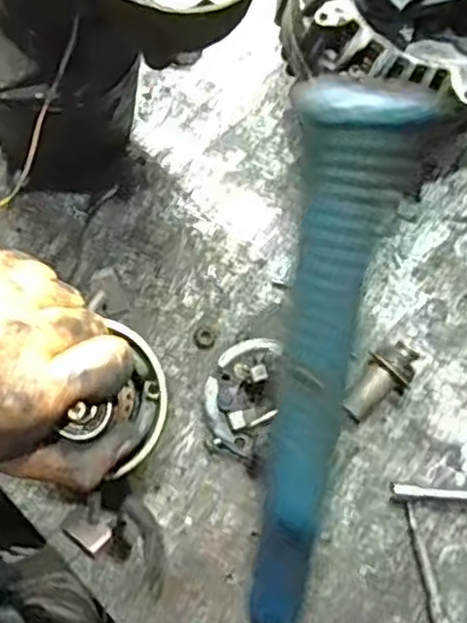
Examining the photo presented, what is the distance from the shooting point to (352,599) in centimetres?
51.5

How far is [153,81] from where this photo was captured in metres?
0.53

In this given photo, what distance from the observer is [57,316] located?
0.997 feet

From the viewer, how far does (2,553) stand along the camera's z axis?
952 millimetres

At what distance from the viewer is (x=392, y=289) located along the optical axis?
0.54 m

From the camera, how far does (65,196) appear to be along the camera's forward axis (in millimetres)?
506

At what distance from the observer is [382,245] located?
0.55 meters

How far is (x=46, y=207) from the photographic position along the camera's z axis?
1.653 feet

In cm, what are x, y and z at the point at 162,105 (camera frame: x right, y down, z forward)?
(-5.6, -16.3, 52.8)

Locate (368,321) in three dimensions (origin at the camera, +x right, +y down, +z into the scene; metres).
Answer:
(0.095, 0.003, 0.538)

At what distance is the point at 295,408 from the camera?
0.713 feet

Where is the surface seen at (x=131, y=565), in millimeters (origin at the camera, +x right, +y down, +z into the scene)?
(-71, 166, 488)
